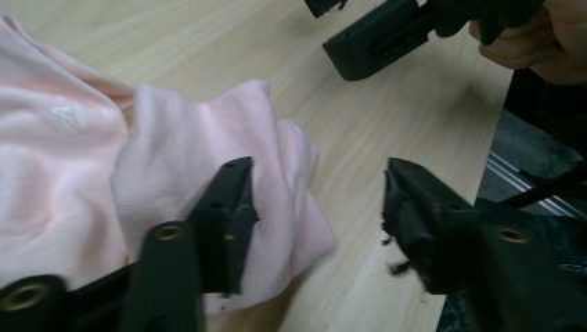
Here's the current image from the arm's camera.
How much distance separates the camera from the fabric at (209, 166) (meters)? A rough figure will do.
0.09 metres
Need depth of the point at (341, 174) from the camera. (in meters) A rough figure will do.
0.17 metres
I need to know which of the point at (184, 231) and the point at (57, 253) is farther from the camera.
The point at (57, 253)
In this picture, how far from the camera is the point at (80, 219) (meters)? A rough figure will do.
0.12 metres
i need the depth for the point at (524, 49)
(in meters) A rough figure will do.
0.18 metres
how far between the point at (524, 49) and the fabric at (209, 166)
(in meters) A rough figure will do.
0.19 metres
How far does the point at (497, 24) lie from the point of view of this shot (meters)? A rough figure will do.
0.15 metres
